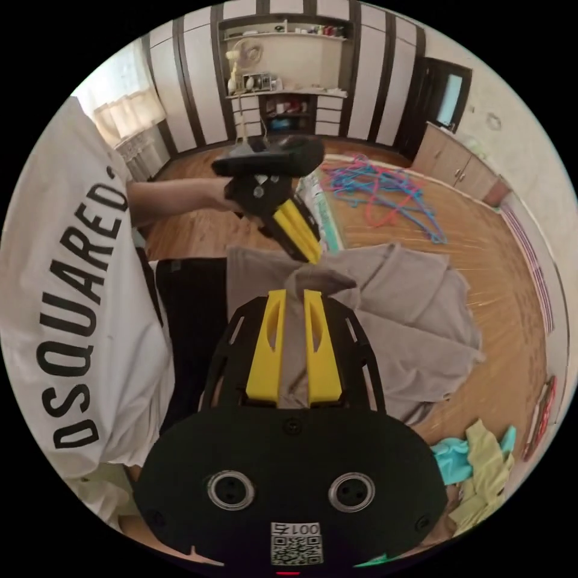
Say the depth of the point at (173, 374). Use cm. 19.9
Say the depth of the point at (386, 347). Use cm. 29.6
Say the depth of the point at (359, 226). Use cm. 44.5
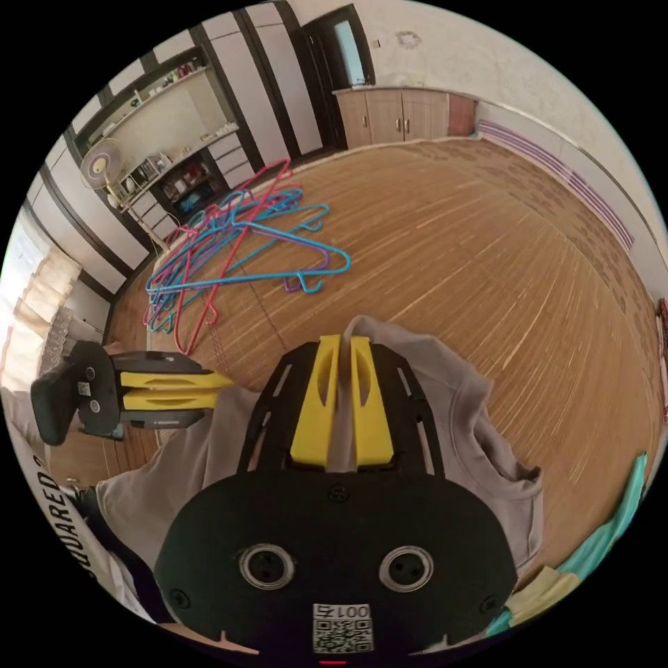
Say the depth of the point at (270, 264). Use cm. 32.1
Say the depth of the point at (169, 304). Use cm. 34.9
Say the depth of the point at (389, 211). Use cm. 33.5
